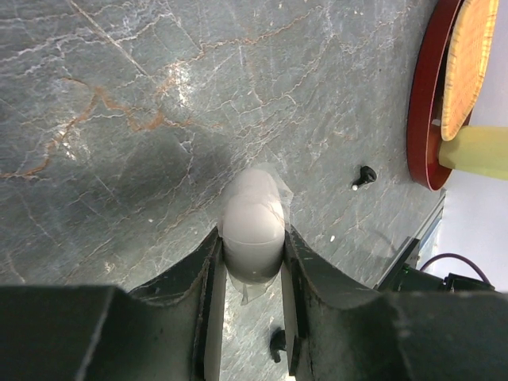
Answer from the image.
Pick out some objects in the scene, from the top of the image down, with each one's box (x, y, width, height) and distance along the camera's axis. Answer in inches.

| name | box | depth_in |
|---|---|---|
| red round tray | [407, 0, 56, 190] | 14.9 |
| yellow plastic cup | [439, 125, 69, 55] | 18.9 |
| small black plastic part | [353, 166, 24, 21] | 12.2 |
| small black plastic part | [270, 328, 17, 35] | 10.1 |

